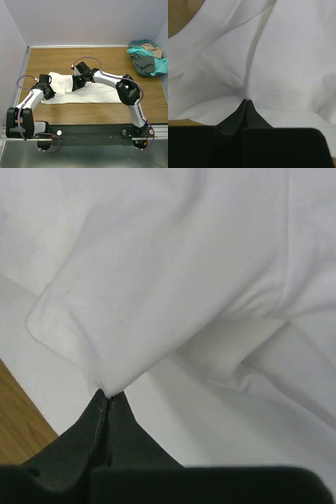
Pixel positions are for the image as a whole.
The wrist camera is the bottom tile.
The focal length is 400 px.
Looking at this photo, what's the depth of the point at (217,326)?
153 millimetres
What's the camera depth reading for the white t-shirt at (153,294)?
139 millimetres
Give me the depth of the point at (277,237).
129 millimetres
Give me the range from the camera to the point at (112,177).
152 millimetres
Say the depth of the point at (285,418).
158 millimetres
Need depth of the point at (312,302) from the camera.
133 millimetres
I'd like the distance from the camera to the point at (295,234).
127 millimetres
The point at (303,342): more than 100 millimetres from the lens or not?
Yes
